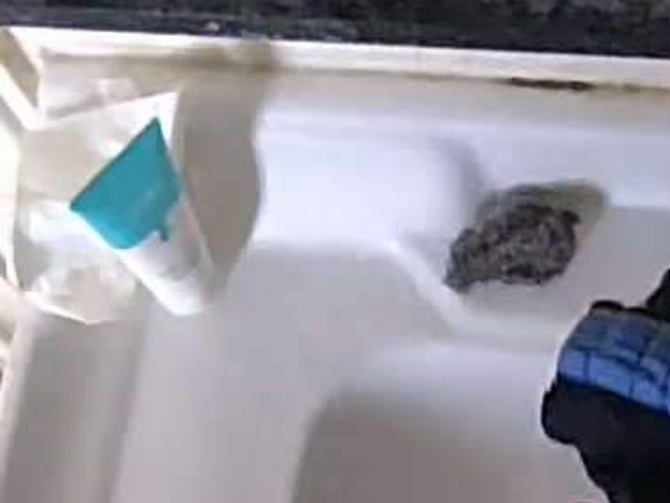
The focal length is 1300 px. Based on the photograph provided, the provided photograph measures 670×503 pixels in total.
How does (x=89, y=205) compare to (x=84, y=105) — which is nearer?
(x=89, y=205)

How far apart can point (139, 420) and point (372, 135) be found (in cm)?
20.9

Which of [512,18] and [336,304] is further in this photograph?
[336,304]

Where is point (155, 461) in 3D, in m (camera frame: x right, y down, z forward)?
(-0.100, 0.117, 0.743)

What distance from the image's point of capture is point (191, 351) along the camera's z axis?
2.492ft

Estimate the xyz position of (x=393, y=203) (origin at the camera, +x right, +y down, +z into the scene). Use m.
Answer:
(0.034, -0.028, 0.751)

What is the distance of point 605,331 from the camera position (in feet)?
1.264

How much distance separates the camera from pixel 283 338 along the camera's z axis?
0.756 meters

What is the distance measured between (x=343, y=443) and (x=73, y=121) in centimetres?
23.8

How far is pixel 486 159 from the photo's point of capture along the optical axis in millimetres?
744

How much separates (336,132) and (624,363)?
388mm

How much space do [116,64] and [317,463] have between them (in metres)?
0.253

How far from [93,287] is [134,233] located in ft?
0.277

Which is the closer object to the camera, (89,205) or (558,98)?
(89,205)

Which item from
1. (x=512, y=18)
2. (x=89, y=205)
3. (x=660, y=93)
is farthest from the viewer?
(x=660, y=93)

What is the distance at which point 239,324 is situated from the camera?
2.495 feet

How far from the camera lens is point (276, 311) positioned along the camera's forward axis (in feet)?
2.491

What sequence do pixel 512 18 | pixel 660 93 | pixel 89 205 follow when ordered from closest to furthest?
pixel 512 18 < pixel 89 205 < pixel 660 93

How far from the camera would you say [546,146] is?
740 millimetres

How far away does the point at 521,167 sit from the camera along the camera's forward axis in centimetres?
74.4

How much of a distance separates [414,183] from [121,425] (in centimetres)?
21.5

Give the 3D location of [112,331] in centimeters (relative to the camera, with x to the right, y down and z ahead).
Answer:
(-12.5, 4.5, 75.0)

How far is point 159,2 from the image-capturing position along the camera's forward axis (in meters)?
0.494
